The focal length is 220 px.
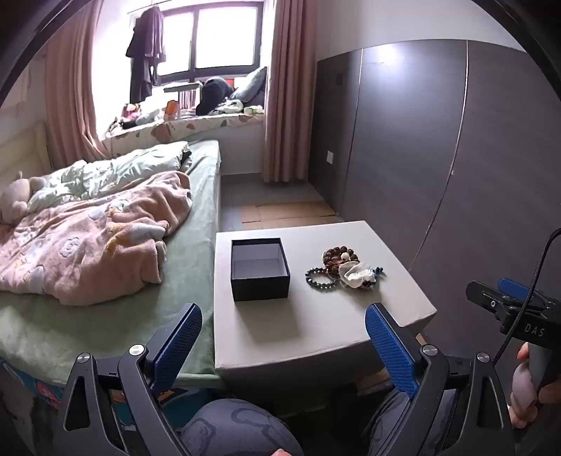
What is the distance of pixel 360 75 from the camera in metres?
0.91

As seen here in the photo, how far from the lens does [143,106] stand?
176.3 centimetres

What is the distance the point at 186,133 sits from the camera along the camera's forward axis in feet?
4.93

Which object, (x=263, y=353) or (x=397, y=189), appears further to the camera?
(x=397, y=189)

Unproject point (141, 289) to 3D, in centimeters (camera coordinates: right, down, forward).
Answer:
(-29.5, 9.6, 37.6)

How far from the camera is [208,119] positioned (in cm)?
149.6

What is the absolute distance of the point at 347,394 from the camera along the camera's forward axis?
523 mm

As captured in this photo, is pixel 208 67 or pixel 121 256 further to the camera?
pixel 208 67

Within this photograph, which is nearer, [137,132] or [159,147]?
[159,147]

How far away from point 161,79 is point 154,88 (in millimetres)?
266

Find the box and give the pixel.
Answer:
(260,269)

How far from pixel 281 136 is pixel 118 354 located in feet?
5.71

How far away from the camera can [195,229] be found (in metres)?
0.56

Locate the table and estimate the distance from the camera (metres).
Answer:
[316,330], 0.340 metres

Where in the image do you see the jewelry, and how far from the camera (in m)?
[342,268], 0.418 m

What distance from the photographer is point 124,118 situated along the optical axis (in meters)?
1.56

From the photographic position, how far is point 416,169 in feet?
2.42

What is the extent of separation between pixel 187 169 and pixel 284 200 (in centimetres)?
89.7

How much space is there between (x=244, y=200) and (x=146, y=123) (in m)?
1.43

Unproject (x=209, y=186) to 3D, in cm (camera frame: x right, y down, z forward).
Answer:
(-29.5, -23.6, 82.5)
